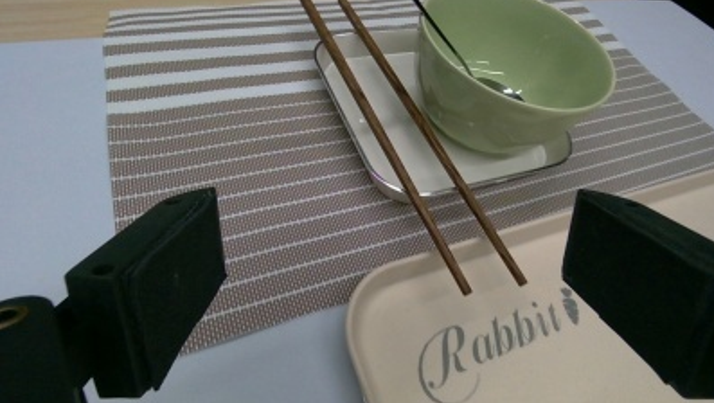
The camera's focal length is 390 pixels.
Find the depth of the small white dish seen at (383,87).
around 0.285 m
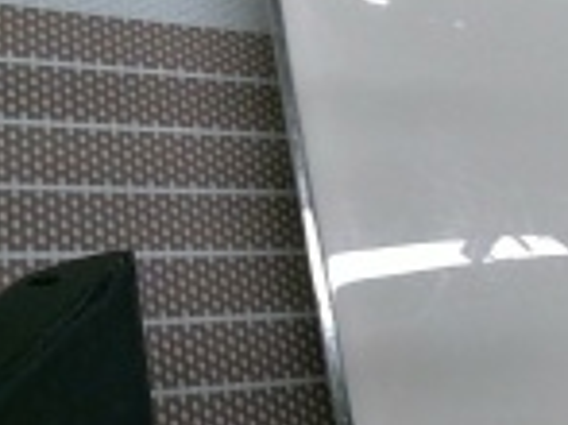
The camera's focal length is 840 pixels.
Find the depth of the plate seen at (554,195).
around 0.185 m
